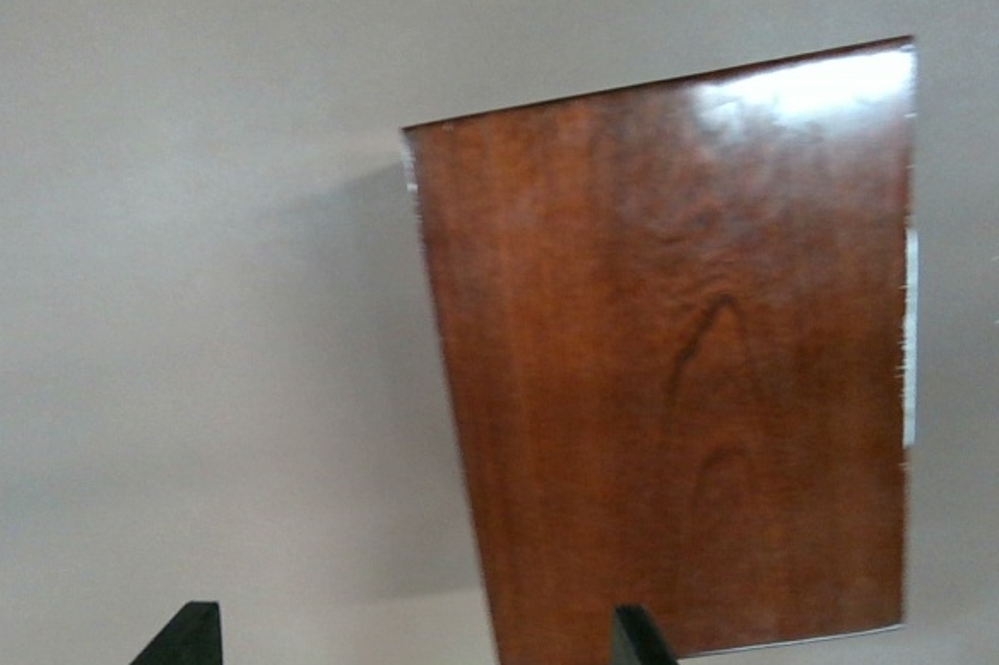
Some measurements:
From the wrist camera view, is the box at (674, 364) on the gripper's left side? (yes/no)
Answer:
no
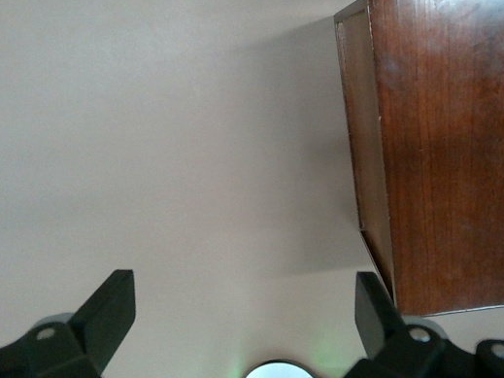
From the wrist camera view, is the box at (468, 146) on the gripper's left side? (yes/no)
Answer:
no
